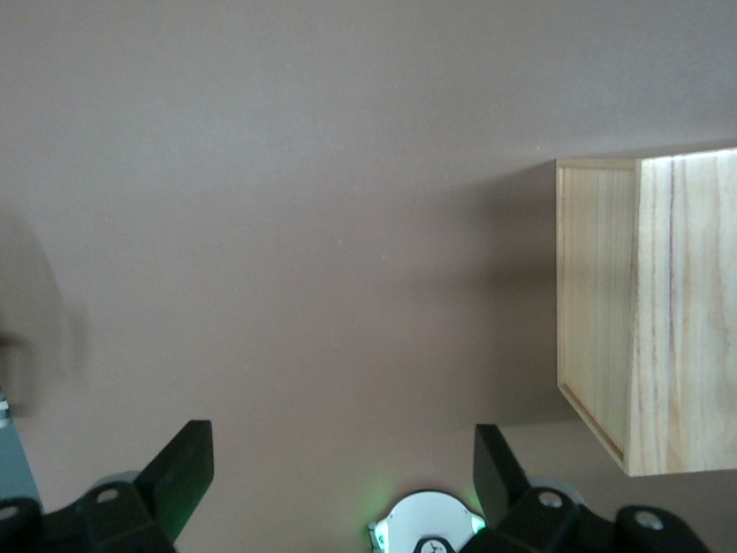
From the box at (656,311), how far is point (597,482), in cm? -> Straight line: 43.8 centimetres.
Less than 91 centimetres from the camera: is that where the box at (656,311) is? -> Yes.
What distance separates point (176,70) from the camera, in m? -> Estimated at 0.593 metres.
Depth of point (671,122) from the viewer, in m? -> 0.593 metres from the camera.
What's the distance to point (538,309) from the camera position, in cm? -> Estimated at 66.4 centimetres.
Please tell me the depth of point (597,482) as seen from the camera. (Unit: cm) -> Depth: 73.8 centimetres.
